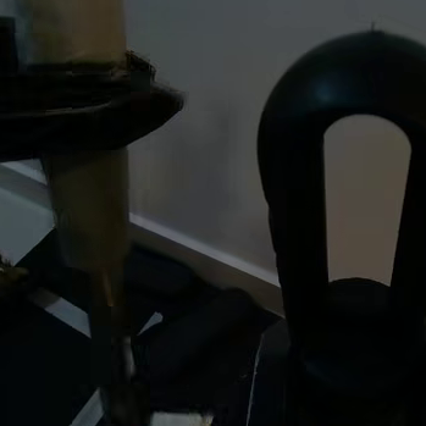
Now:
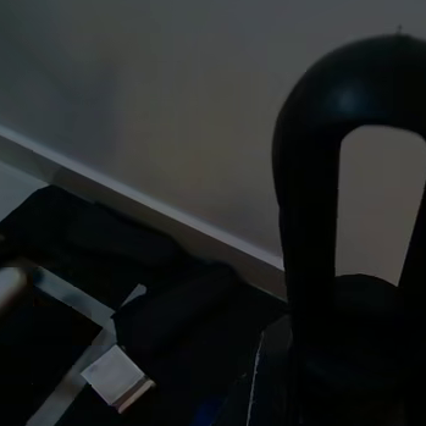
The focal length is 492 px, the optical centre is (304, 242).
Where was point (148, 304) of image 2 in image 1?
[164, 331]
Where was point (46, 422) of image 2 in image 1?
out of view
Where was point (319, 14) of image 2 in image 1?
[316, 39]
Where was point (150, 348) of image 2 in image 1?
[167, 375]
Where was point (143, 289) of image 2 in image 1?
[159, 317]
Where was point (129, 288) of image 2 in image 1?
[147, 316]
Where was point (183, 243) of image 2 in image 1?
[199, 271]
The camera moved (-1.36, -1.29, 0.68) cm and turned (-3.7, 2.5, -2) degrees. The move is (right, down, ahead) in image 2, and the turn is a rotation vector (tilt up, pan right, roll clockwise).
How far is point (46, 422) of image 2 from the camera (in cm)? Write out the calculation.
In image 1: out of view, so can't triangulate
Estimated depth ≈ 66.4 cm
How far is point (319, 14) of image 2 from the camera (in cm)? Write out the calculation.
In image 1: (316, 39)
Lens distortion: small
Without the rotation = (316, 39) rotated by (3.7, -2.5, 2) degrees = (302, 1)
Disparity in x = 302 - 319 = -17 px
Pixels from centre = 302 - 304 = -2 px
Depth = (focal length × move right - pixels from centre × move ahead) / disparity = (492 × (-1.36) - (-2) × 0.68) / (-17) = (-669.12 - (-1.36)) / (-17) = -667.76 / (-17) = 39.3 cm
